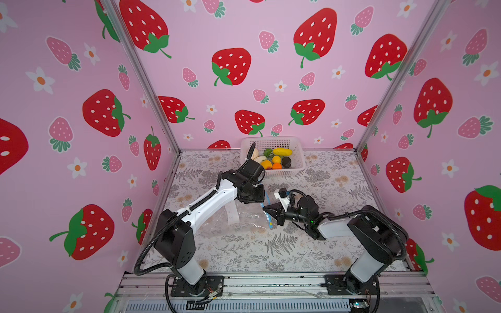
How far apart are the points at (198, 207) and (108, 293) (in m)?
0.592
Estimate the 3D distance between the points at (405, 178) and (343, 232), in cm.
53.2
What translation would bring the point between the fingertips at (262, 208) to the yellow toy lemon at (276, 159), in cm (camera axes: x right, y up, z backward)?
8.8, 22.5, -30.7
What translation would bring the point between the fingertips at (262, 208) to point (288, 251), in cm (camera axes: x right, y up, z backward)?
11.4, -19.7, -1.7
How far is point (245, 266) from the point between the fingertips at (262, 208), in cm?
25.6
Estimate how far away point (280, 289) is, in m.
0.753
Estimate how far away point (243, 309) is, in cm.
71.1
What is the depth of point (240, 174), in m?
0.610
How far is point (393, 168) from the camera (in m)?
0.959
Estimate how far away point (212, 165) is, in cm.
116.2
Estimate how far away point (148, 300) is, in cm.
73.0
